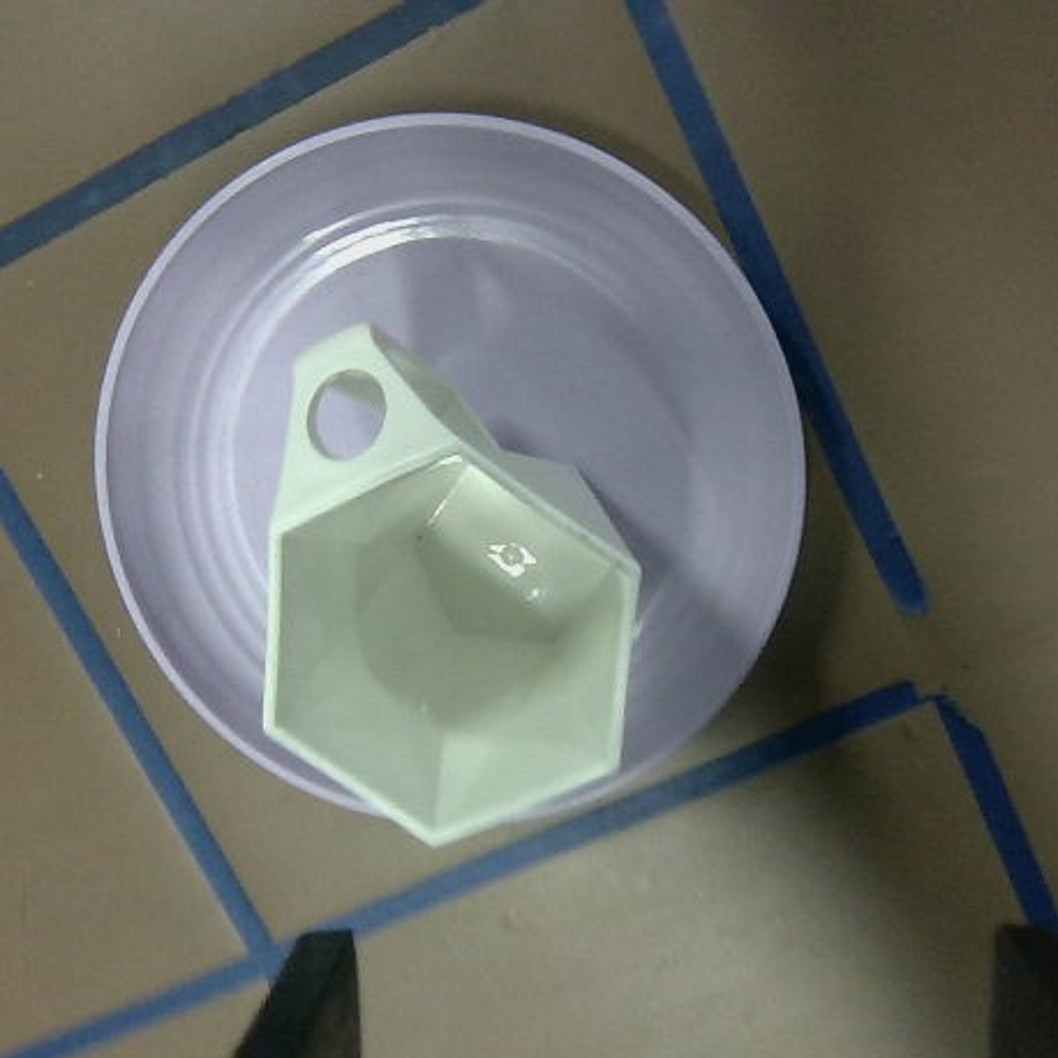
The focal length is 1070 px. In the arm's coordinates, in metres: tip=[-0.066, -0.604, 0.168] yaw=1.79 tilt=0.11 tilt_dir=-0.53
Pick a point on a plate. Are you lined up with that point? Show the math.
Plate: at (638, 301)
Going straight down, the gripper lands at: (678, 655)
Offset right in the picture: about -0.012 m
Offset up in the picture: about 0.102 m
Picture right, in the arm's axes = (cos(yaw), sin(yaw)) = (cos(1.79), sin(1.79)) = (-0.217, 0.976)
Picture up, in the arm's axes = (-sin(yaw), cos(yaw)) = (-0.976, -0.217)
Move = offset right * picture right + offset up * picture up = -0.012 * (-0.217, 0.976) + 0.102 * (-0.976, -0.217) = (-0.097, -0.034) m
New position = tip + move = (-0.066, -0.604) + (-0.097, -0.034) = (-0.163, -0.638) m
Distance to move = sqrt((-0.097)^2 + (-0.034)^2) = 0.103 m
Lined up (within 0.02 m)? 0.103 >= 0.02, so no
